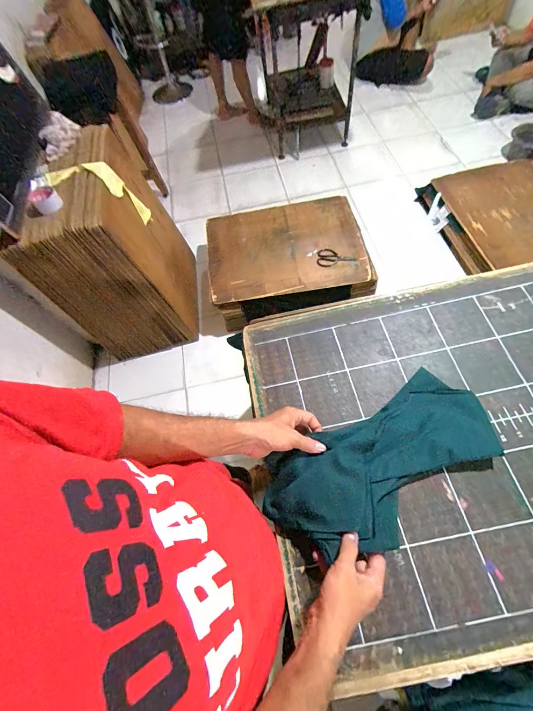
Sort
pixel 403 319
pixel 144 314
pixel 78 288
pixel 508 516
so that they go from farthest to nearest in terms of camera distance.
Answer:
1. pixel 144 314
2. pixel 78 288
3. pixel 403 319
4. pixel 508 516

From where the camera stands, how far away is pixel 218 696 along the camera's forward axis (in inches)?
9.04

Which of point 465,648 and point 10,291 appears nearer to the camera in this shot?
point 465,648

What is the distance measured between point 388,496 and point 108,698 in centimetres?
43.2

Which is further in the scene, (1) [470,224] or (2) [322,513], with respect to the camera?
(1) [470,224]

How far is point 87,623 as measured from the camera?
0.182 meters

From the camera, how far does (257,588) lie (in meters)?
0.336

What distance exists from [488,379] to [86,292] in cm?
142.9

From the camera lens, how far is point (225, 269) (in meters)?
1.611

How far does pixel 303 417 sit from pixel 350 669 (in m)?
0.337

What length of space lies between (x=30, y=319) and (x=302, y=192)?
1.879 meters

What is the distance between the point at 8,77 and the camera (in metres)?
1.070

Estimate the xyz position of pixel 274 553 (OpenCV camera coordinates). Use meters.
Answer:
(0.010, 0.251, 0.398)

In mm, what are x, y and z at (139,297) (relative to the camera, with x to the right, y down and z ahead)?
(-578, -264, 1435)

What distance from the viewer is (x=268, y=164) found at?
2.340 meters

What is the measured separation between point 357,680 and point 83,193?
141.2 centimetres

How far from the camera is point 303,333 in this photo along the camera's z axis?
2.179 ft

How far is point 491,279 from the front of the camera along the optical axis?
664 millimetres

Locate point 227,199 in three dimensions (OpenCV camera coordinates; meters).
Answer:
(-0.284, -1.119, 2.258)

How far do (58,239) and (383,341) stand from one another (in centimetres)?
103.3

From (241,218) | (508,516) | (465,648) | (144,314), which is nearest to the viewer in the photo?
(465,648)

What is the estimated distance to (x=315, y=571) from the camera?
478 mm

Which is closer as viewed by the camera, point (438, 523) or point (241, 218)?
point (438, 523)
